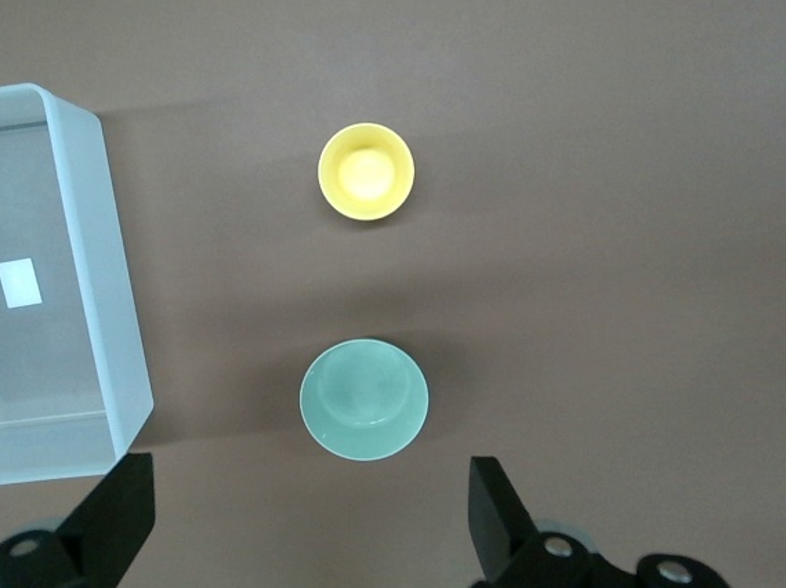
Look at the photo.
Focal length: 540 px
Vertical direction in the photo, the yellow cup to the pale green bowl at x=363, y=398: down.
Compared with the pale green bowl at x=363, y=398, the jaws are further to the left in the image.
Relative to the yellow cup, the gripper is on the left.
